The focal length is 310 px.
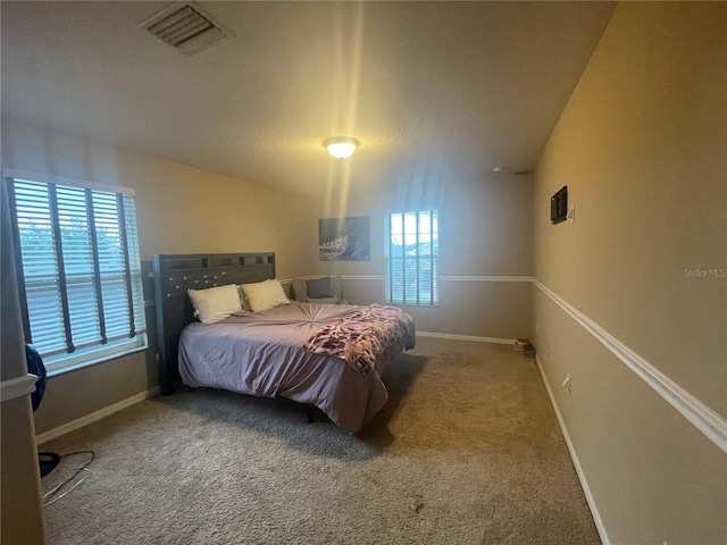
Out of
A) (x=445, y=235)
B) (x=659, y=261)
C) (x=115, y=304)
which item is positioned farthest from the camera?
(x=445, y=235)

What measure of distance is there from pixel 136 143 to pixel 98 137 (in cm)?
26

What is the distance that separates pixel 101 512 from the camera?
1.66 meters

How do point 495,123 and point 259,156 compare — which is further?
point 259,156

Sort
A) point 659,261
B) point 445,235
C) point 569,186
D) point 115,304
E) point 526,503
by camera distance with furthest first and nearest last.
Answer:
point 445,235, point 115,304, point 569,186, point 526,503, point 659,261

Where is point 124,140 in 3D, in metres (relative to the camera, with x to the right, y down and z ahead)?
(-2.03, -1.12, 2.62)

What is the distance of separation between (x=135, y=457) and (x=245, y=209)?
2988 mm

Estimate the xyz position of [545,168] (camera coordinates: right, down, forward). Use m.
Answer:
(1.78, -1.01, 3.01)

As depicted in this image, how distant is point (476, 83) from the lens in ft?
6.02

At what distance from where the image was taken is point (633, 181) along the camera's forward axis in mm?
1160

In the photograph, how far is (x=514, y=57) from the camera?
160 cm

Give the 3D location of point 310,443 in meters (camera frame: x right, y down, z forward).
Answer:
(-0.38, 1.22, 2.21)

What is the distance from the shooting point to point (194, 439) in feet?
7.48

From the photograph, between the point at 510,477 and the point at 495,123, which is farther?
the point at 495,123

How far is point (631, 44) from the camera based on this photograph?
3.86 feet

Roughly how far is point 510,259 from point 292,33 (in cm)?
384

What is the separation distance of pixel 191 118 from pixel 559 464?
3375 mm

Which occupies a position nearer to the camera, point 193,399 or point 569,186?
point 569,186

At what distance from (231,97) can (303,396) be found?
2.12 metres

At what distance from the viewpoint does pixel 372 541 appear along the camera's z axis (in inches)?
56.9

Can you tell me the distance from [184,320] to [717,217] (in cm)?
366

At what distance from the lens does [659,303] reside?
98cm

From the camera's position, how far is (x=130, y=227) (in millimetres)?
2906
